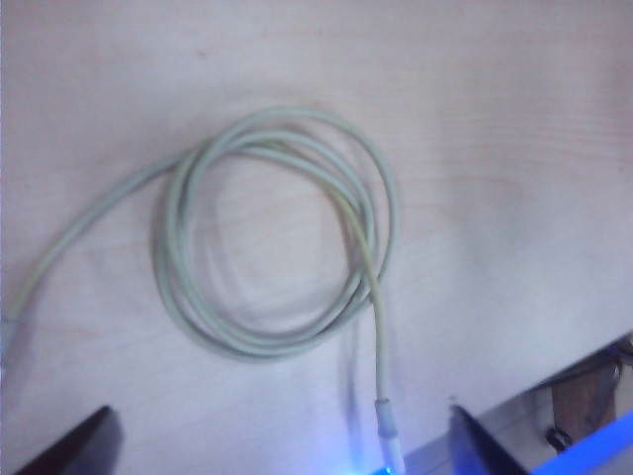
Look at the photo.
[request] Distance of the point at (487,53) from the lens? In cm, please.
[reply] ~20.3 cm
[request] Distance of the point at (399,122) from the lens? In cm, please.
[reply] ~18.6 cm
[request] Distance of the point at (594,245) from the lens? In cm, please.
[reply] ~25.1 cm
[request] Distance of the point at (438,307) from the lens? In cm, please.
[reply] ~20.5 cm
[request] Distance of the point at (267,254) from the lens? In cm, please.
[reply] ~16.6 cm
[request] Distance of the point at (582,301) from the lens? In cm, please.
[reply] ~25.1 cm
